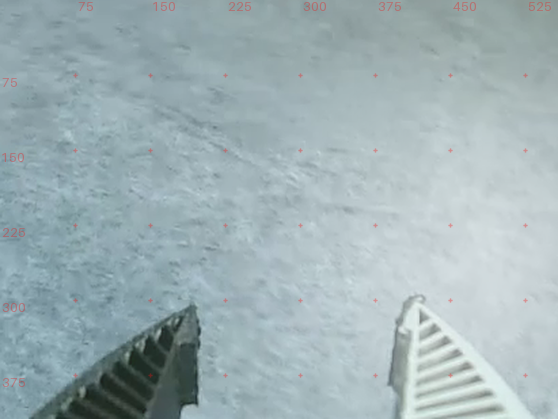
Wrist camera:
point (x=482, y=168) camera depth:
0.25 m
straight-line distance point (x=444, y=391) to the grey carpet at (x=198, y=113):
0.17 m
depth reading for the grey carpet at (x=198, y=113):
0.25 m
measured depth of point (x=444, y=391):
0.10 m
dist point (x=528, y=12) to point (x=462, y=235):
0.13 m
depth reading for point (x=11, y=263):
0.21 m
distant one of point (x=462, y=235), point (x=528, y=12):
Point (x=528, y=12)
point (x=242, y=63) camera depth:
0.26 m
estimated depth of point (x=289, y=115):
0.25 m
